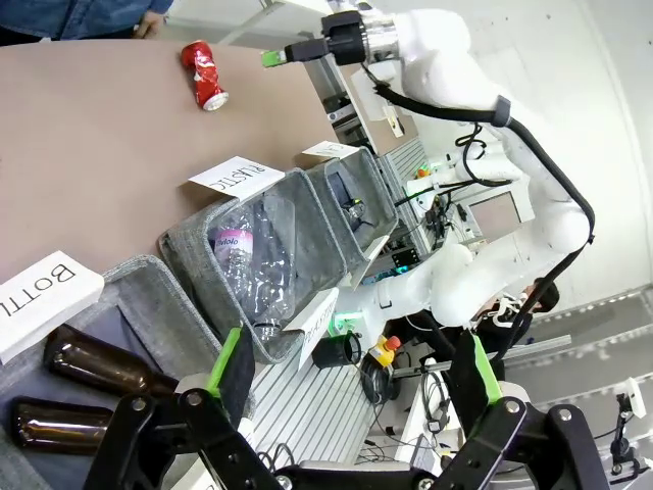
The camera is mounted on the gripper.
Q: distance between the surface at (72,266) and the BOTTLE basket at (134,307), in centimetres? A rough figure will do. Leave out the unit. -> 10
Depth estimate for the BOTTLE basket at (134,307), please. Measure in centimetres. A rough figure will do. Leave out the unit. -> 40
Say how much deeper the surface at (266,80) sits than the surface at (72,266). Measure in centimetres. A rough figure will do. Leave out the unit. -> 44
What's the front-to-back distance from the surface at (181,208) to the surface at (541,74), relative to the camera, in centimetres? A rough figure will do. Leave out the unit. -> 176
